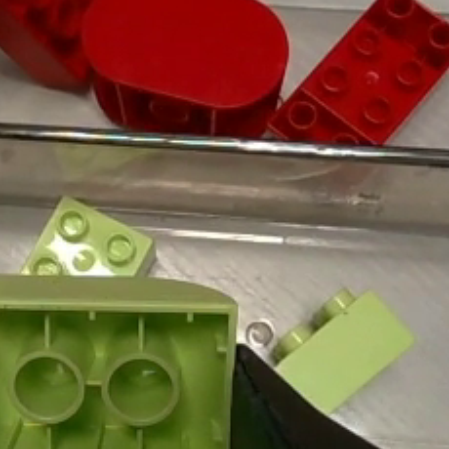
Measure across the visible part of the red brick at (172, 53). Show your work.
Real size ≈ 6.0 cm
Opposite edges: (84, 47), (287, 61)
Apparent size = √((287 - 84)² + (61 - 47)²) = 203 px
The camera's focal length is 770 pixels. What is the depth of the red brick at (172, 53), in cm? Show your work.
Depth = focal length · real size / apparent size = 770 · 6.0 / 203 = 22.8 cm
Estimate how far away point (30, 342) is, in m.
0.140
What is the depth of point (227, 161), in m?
0.202
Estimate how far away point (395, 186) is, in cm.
20.9
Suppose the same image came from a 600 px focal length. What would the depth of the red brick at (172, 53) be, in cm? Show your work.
Depth = focal length · real size / apparent size = 600 · 6.0 / 203 = 17.7 cm
